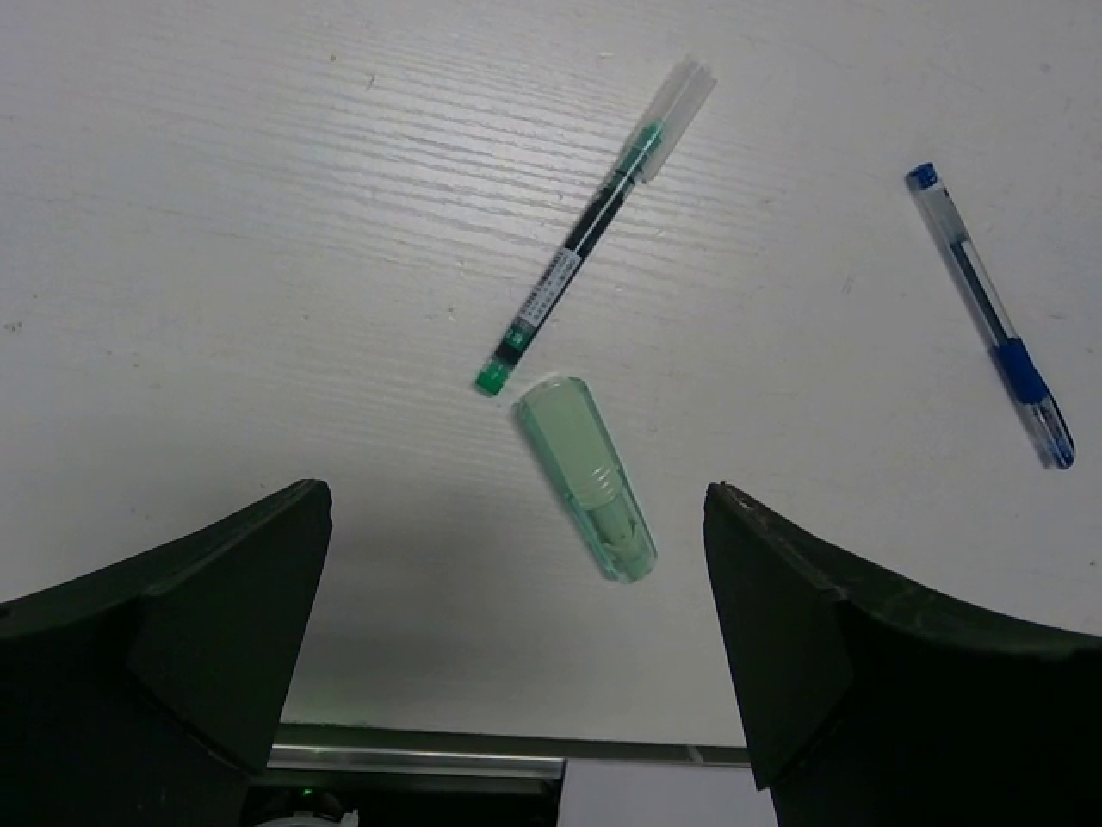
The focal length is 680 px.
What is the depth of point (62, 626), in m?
0.070
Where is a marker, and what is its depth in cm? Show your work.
Pixel: (691, 81)
Edges: (486, 393), (702, 63)
Span in the image = √((702 − 486)² + (393 − 63)²) = 394 px
Actual span ≈ 14.5 cm
Depth = focal length × actual span / span in the image = 680 × 14.5 / 394 = 25.0 cm
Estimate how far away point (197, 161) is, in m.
0.222
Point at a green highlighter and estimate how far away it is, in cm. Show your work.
Pixel: (563, 429)
Edges: (561, 495), (622, 465)
Span in the image = √((622 − 561)² + (495 − 465)²) = 68 px
Actual span ≈ 2.5 cm
Depth = focal length × actual span / span in the image = 680 × 2.5 / 68 = 25.0 cm
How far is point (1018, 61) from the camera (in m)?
0.270
